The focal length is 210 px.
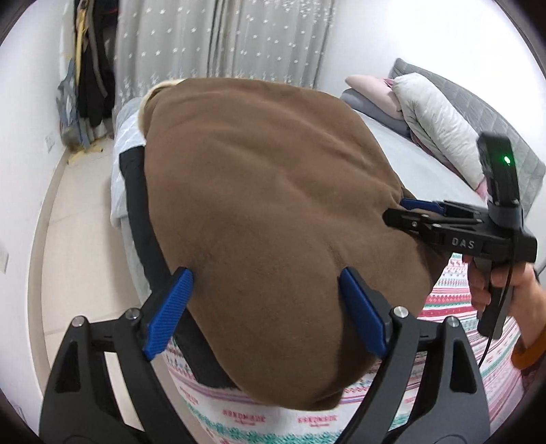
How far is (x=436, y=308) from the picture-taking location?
233 millimetres

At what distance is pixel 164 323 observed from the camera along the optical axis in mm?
70

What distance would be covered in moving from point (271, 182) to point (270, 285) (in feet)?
0.201

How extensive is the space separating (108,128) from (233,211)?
170.9cm

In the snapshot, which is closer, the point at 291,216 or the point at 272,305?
the point at 272,305

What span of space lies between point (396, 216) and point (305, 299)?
0.112 metres

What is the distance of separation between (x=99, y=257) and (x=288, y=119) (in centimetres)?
86.6

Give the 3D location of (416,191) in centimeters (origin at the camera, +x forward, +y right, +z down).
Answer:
(52.8, 47.1, -8.7)

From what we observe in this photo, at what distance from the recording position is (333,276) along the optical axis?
104mm

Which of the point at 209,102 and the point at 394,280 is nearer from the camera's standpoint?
the point at 394,280

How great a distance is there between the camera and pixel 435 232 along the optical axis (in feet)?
0.417

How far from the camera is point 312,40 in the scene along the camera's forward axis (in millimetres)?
1614

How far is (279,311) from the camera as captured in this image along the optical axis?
91 mm

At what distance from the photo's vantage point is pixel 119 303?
1.822 feet

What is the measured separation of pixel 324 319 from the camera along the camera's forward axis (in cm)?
9.0

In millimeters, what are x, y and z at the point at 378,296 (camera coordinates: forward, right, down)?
(79, 50, 34)

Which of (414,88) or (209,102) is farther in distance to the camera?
(414,88)
